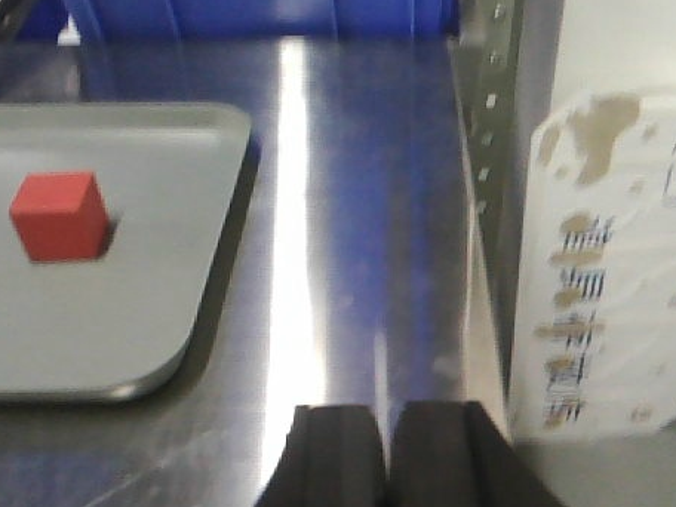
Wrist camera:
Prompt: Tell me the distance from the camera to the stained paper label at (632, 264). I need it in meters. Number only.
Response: 0.932

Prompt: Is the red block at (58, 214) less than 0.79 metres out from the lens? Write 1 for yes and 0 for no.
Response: 1

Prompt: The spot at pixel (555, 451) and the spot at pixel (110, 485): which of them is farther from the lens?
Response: spot at pixel (555, 451)

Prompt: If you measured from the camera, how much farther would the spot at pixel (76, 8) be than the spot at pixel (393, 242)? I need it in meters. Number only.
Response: 0.218

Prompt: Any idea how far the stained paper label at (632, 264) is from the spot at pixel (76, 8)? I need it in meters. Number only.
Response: 0.705

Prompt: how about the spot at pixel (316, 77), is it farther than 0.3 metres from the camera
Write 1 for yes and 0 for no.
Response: 1

